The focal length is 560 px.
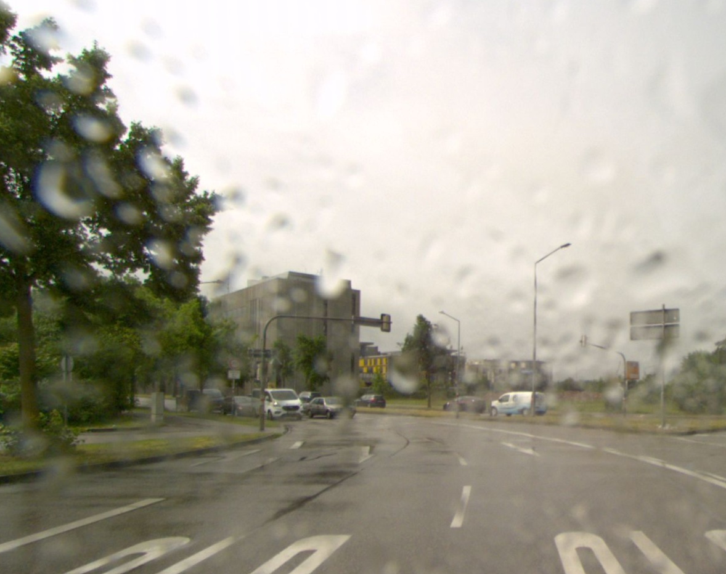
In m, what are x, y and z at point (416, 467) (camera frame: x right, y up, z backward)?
(1.21, -4.06, -12.53)

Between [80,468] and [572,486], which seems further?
[80,468]

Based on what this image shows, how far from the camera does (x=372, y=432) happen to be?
82.4 ft

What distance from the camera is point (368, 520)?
7.35 metres

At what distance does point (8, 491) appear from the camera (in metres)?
11.7

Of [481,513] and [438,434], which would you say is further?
[438,434]

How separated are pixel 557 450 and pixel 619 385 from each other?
37.2 m

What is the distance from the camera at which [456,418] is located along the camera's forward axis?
3482cm

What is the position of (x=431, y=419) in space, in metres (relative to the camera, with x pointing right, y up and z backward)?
(4.26, -8.10, -34.36)

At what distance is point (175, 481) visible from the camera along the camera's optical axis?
478 inches

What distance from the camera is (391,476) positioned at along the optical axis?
37.7ft

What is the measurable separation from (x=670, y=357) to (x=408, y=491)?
15.2m

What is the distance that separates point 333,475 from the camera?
11915 millimetres

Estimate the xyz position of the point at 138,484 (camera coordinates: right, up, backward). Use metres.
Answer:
(-4.03, -3.80, -11.80)

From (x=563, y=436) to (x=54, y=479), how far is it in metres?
15.3

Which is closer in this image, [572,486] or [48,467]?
[572,486]

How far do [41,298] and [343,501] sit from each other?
13411mm

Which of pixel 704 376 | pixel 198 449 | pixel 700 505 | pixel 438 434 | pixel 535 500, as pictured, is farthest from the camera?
pixel 704 376

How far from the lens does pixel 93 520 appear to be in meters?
8.56

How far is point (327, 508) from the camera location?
27.3 feet

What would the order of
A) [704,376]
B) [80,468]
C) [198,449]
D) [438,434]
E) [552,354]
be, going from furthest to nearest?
[704,376] > [552,354] > [438,434] > [198,449] > [80,468]

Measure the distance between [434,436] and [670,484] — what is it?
1448 cm

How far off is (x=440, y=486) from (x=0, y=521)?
19.9 ft
